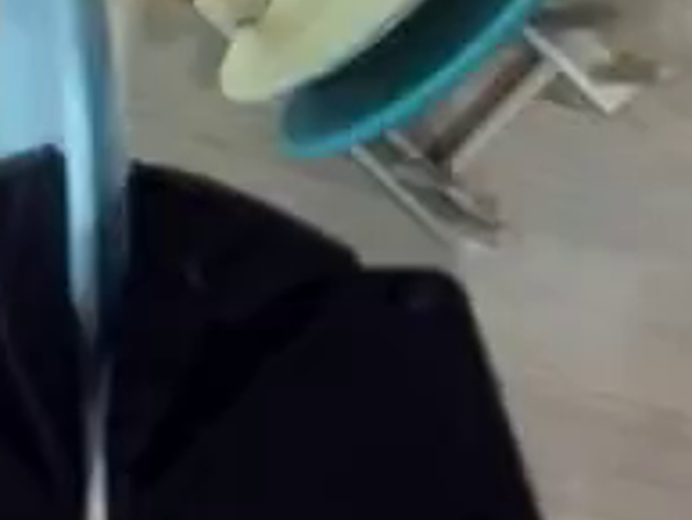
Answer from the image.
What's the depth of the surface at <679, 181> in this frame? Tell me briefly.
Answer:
It's roughly 480 millimeters from the lens.
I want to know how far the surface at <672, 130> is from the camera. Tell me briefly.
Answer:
Roughly 477 millimeters.
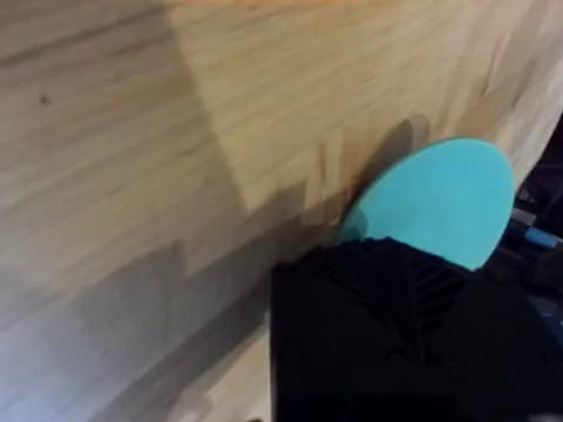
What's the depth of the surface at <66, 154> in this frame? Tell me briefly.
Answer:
It's roughly 77 millimeters from the lens.
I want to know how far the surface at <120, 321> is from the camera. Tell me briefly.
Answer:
Roughly 108 millimeters.
